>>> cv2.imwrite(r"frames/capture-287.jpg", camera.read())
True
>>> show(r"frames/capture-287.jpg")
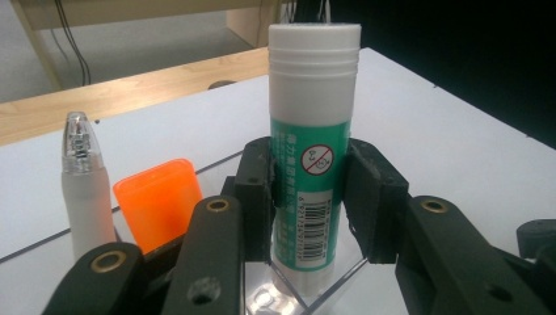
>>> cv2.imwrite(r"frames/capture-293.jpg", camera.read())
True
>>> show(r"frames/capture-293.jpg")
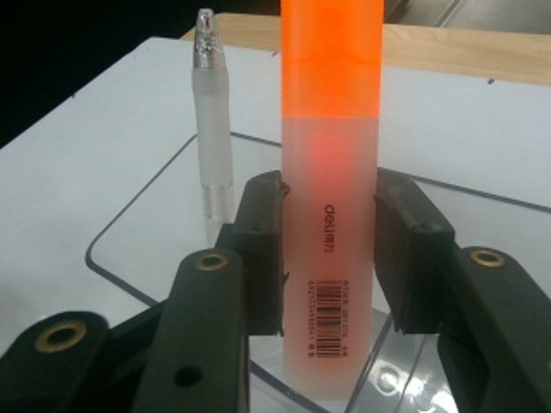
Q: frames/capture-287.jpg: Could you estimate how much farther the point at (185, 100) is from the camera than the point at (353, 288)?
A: 12.4 cm
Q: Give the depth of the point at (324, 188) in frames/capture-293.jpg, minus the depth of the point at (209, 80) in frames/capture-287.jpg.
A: -29.3 cm
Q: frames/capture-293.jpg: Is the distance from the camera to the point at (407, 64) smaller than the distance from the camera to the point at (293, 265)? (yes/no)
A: no
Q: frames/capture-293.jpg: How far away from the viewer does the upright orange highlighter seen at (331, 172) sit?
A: 8.5 cm
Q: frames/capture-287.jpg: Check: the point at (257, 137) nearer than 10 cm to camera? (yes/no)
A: no
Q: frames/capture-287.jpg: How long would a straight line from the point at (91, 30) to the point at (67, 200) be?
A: 224.5 cm
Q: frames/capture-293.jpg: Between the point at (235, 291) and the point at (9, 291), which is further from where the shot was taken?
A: the point at (9, 291)
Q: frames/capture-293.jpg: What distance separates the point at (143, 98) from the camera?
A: 38.3 cm
